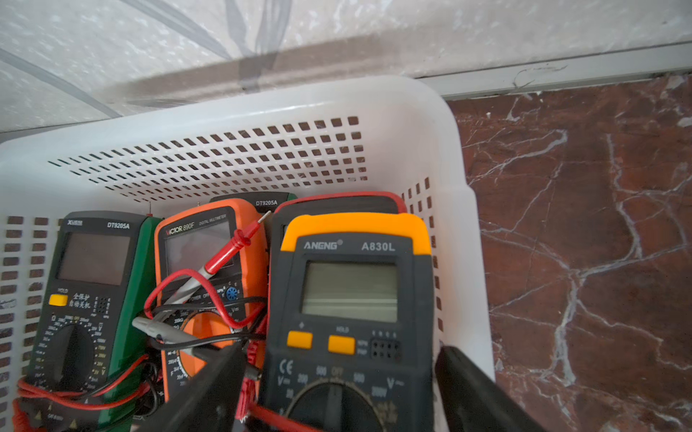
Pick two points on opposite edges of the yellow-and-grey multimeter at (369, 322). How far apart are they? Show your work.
Actual span ≈ 6.6 cm
Edges: (268, 322), (432, 322)
Apparent span = 432 - 268 = 164 px
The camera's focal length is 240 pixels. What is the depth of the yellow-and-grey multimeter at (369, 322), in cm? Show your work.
Distance = focal length · actual span / apparent span = 240 · 6.6 / 164 = 9.7 cm
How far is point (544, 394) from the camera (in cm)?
19.4
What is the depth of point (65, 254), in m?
0.20
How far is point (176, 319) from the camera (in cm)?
16.7
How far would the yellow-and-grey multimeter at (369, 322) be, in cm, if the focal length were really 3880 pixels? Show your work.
Distance = focal length · actual span / apparent span = 3880 · 6.6 / 164 = 156.1 cm
